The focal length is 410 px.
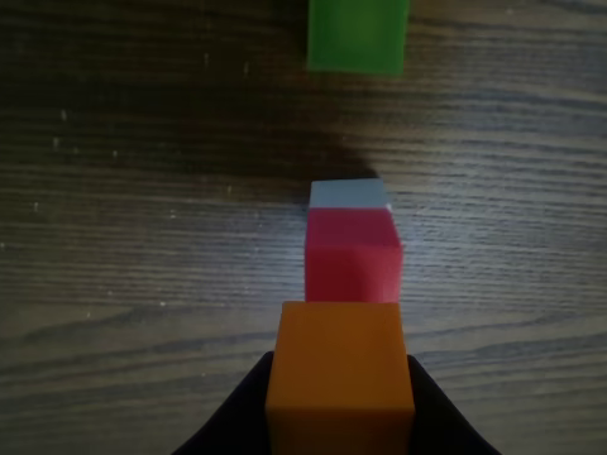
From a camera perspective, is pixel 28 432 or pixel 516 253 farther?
pixel 28 432

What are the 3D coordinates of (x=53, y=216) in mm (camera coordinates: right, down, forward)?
(-95, -4, 163)

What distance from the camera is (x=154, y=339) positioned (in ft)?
0.609

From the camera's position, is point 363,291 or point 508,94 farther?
point 508,94

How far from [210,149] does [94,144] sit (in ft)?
0.135

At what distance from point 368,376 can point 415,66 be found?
10.3 cm

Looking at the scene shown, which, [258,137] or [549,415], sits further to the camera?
[549,415]

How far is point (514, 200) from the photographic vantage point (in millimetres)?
152

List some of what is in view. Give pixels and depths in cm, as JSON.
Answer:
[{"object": "red cube", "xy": [353, 257], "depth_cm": 10.8}, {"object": "orange cube", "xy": [342, 370], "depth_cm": 7.7}, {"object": "pale cube", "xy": [349, 194], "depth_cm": 14.0}, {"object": "green cube", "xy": [358, 36], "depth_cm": 10.5}]

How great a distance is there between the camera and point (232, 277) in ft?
0.561

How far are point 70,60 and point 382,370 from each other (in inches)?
5.40

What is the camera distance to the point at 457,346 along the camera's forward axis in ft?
0.596

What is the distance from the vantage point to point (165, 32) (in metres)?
0.134

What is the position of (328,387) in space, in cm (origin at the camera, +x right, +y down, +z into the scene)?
(0.5, 2.9, 7.4)

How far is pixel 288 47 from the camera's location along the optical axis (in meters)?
0.134

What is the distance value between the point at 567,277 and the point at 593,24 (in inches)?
3.83

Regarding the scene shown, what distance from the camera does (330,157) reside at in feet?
0.487

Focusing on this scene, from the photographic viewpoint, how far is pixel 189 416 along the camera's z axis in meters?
0.205
